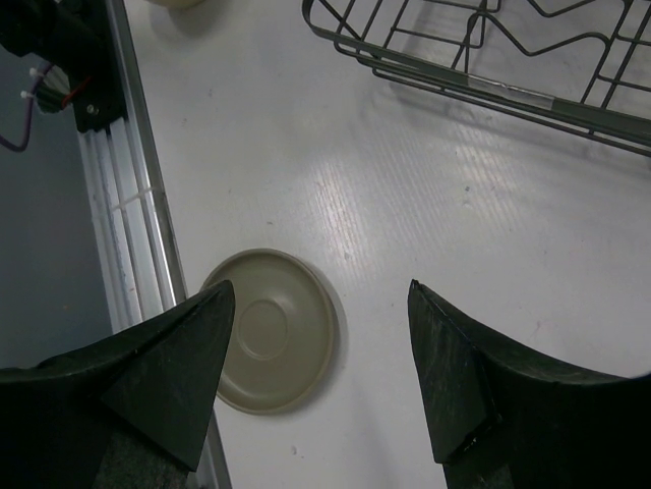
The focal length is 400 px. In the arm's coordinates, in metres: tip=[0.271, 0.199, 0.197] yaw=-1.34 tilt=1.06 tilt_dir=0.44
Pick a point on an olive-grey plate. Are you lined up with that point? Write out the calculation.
Olive-grey plate: pixel (271, 344)
Going straight down, the gripper lands at: (410, 297)
Offset right in the image ≈ -0.125 m
Offset up in the image ≈ -0.042 m
Image right, in the arm's axes = (cos(yaw), sin(yaw)) = (cos(-1.34), sin(-1.34)) = (0.229, -0.973)
Image up, in the arm's axes = (-sin(yaw), cos(yaw)) = (0.973, 0.229)
Move = offset right · image right + offset up · image up = -0.125 · (0.229, -0.973) + (-0.042) · (0.973, 0.229) = (-0.069, 0.112) m
Target = tip + move = (0.271, 0.199) + (-0.069, 0.112) = (0.202, 0.311) m
Distance to move = √((-0.069)² + 0.112²) = 0.132 m
Lined up (within 0.02 m)? 0.132 ≥ 0.02, so no
